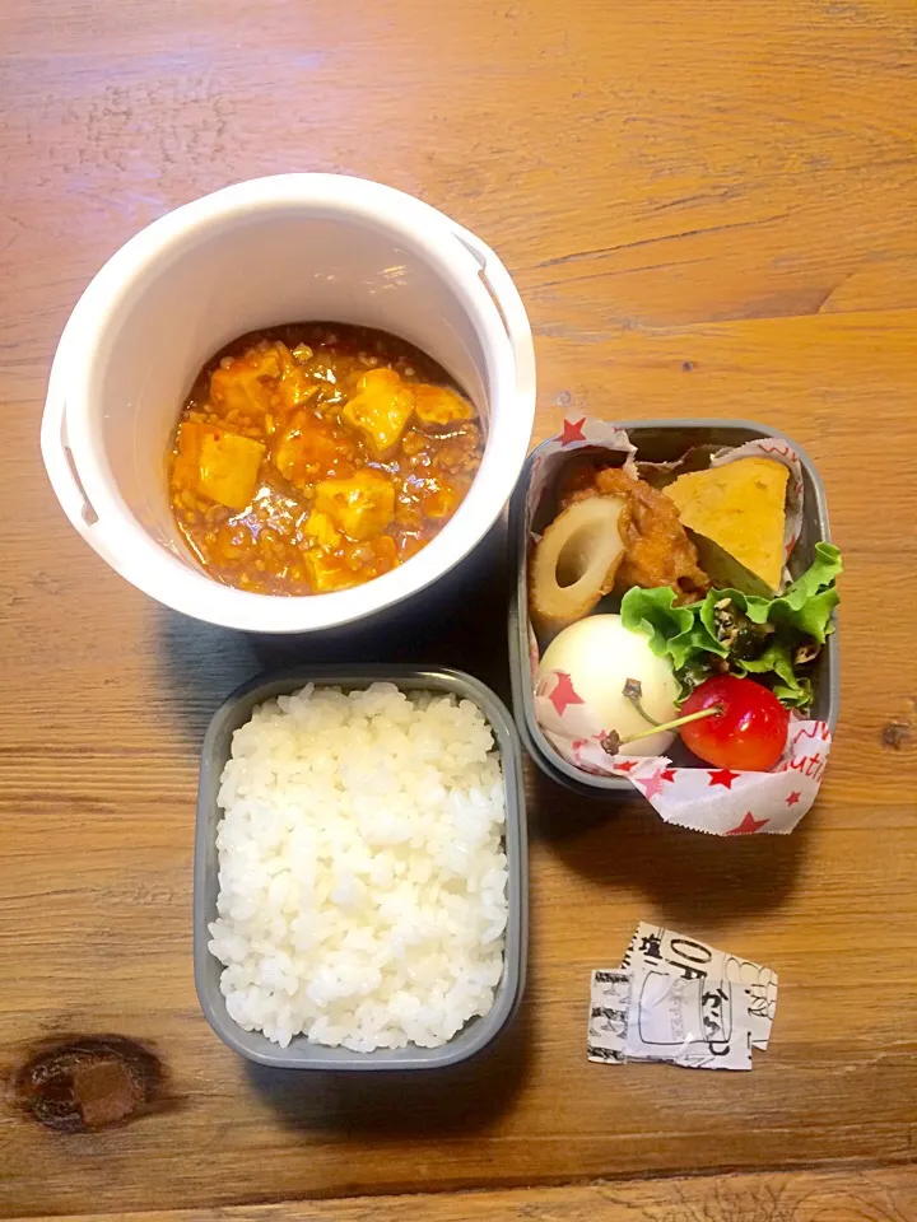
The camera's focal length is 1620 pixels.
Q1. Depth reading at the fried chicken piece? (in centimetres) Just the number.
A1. 43.9

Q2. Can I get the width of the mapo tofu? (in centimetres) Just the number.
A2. 8.4

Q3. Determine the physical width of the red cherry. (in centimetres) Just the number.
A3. 2.8

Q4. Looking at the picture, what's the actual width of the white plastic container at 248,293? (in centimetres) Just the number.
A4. 12.4

